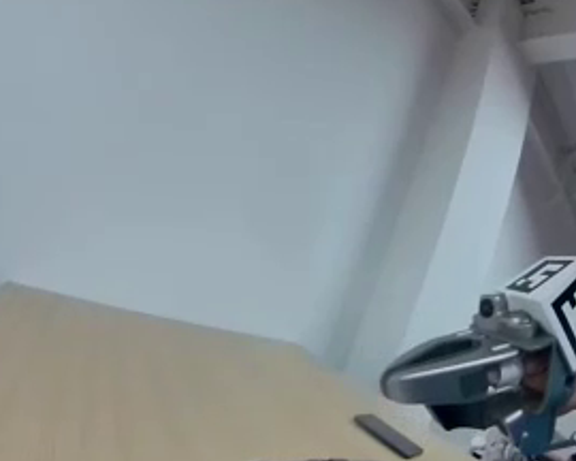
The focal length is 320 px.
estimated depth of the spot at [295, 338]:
120.7 cm
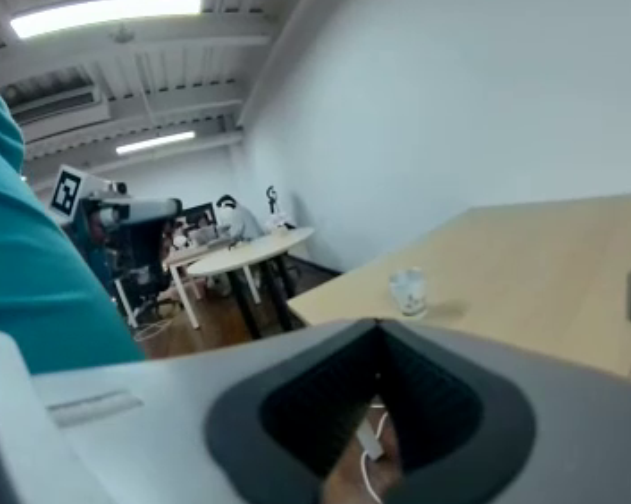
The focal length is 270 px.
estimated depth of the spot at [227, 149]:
530.2 cm
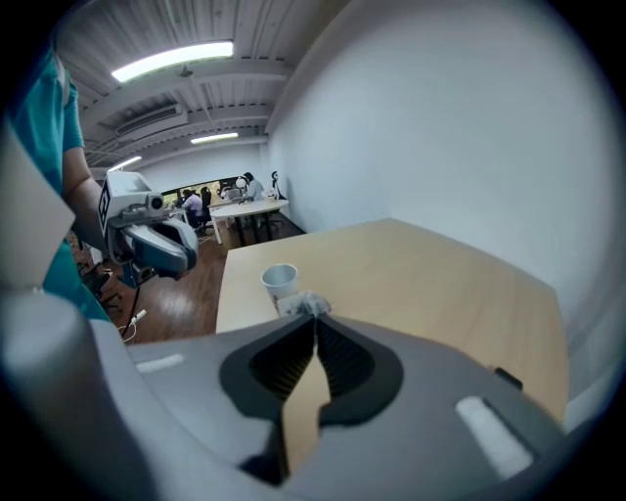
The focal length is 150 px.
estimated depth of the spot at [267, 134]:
394.2 cm
